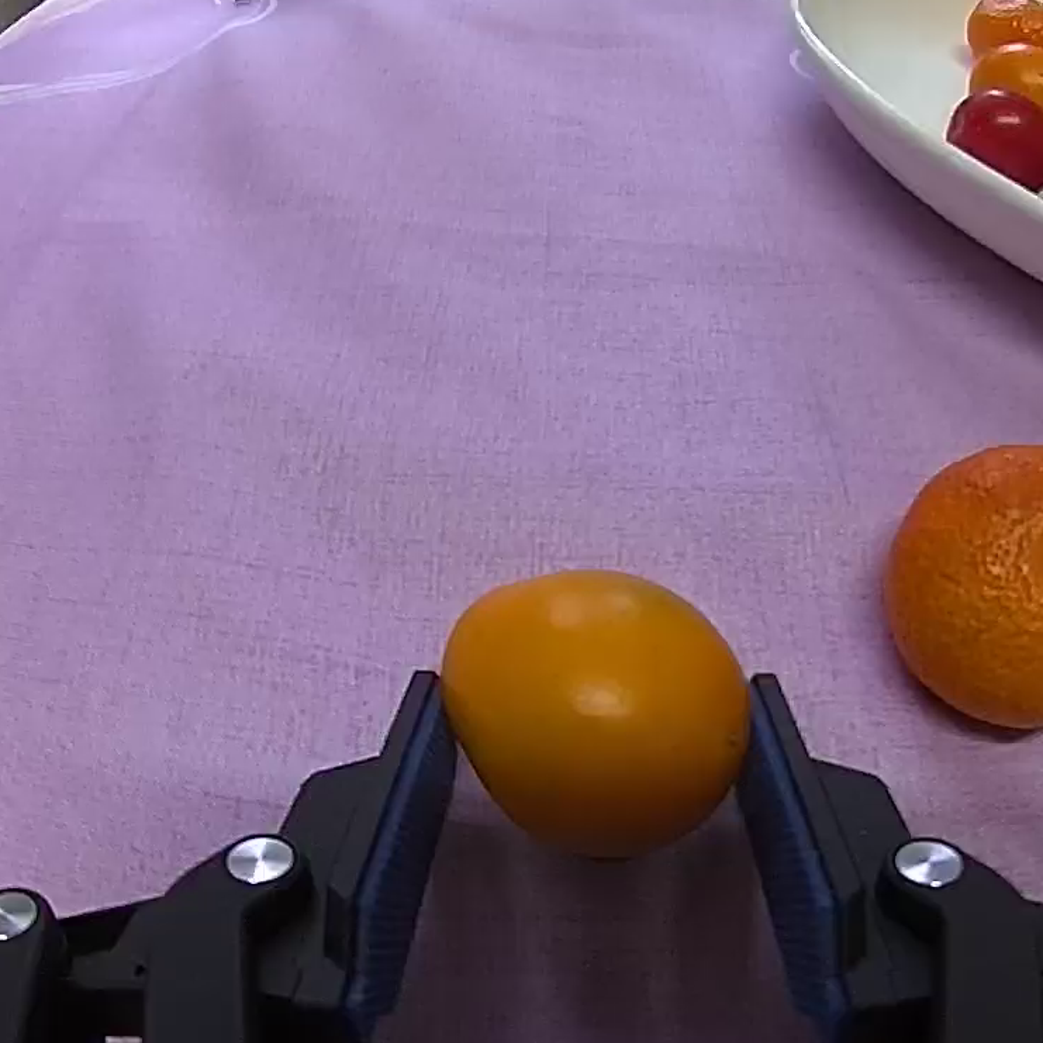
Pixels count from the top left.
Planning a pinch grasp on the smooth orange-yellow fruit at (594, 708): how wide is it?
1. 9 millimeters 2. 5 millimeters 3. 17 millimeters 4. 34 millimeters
4
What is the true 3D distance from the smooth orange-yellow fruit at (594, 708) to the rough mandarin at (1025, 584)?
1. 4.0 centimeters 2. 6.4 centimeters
2
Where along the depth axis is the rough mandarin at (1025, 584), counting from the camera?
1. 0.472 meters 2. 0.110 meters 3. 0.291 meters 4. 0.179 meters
2
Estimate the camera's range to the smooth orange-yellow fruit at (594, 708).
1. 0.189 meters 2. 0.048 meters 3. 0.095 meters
3
